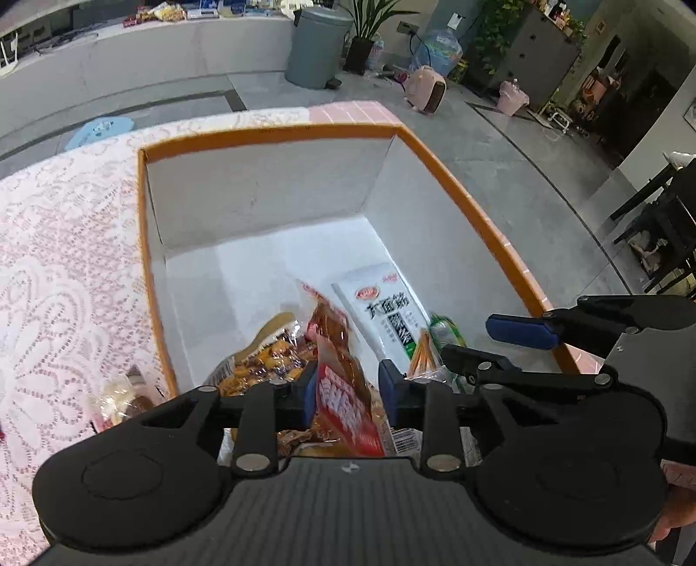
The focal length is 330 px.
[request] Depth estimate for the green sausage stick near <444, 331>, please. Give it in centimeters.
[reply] 25.2 centimeters
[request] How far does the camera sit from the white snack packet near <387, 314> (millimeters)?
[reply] 272 millimeters
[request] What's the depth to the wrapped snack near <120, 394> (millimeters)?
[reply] 154 millimeters
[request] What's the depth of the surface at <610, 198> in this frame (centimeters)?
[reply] 196.7 centimeters
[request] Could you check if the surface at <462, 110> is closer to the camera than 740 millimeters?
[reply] no
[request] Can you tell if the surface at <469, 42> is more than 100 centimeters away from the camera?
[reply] yes
